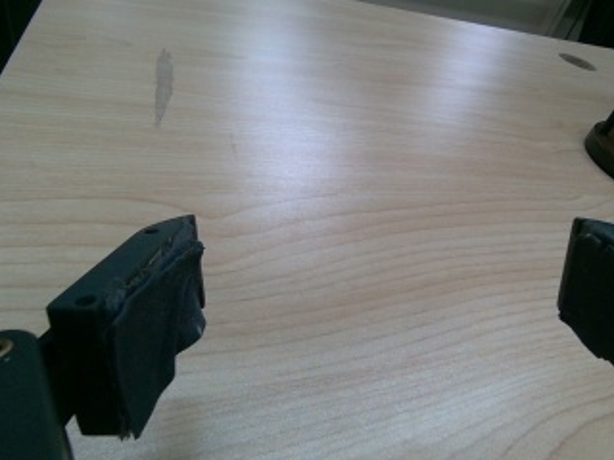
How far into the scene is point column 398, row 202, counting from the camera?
8.0 in
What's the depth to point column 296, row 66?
11.8 in
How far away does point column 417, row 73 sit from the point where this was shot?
13.4 in
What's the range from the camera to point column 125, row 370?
2.7 in
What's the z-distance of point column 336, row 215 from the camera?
7.4 in
